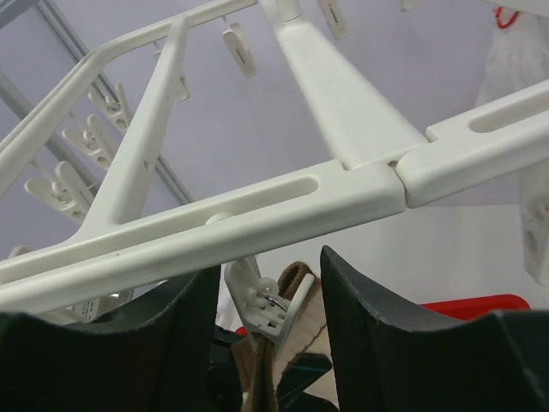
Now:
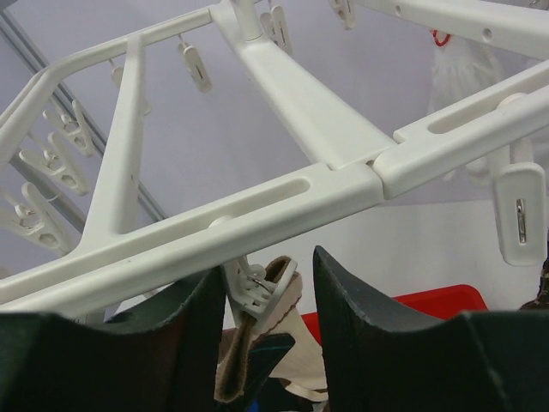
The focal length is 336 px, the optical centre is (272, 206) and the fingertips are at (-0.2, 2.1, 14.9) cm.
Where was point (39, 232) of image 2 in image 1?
[71, 209]
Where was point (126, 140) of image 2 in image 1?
[146, 126]
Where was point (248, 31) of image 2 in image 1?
[286, 10]
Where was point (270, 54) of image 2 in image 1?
[307, 36]
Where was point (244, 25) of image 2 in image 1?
[281, 4]
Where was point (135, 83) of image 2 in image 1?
[169, 68]
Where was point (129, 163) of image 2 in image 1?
[145, 149]
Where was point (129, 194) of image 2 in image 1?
[140, 181]
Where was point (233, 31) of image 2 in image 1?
[272, 11]
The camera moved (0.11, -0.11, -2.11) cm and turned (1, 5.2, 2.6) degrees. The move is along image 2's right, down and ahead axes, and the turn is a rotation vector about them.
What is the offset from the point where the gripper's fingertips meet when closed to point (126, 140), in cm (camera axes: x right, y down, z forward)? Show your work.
Match in image 1: (146, 126)
Lens distortion: small
Corrected for the turn = (146, 126) rotated by (-1, -5.2, -2.6) degrees = (107, 136)
Shift in x = 107 - 126 = -19 px
Pixels from centre = 107 - 272 = -165 px
Depth = (focal length * move right - pixels from centre * move ahead) / shift = (336 * 0.11 - (-165) * (-2.11)) / (-19) = (36.96 - 348.15) / (-19) = -311.19 / (-19) = 16.4 cm
Right of the camera = (x - centre x) * depth / focal length = (126 - 272) * 16.4 / 336 = -7.1 cm
Down from the camera = (y - centre y) * depth / focal length = (140 - 206) * 16.4 / 336 = -3.2 cm
Offset = (right, down, depth) - fingertips = (-7.1, -3.2, 16.4) - (-0.2, 2.1, 14.9) = (-6.9, -5.3, 1.5) cm
Between the fingers? no
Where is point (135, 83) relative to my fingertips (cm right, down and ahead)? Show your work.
Match in image 1: (169, 68)
Lens distortion: small
Corrected for the turn = (169, 68) rotated by (-1, -5.2, -2.6) degrees = (129, 76)
Shift in y = 76 - 83 = -7 px, too small to triangulate
Depth ~ 22.6 cm
Right of the camera ~ -9.3 cm
Down from the camera ~ -8.4 cm
Offset = (right, down, depth) - fingertips = (-9.3, -8.4, 22.6) - (-0.2, 2.1, 14.9) = (-9.1, -10.5, 7.7) cm
Between the fingers? no
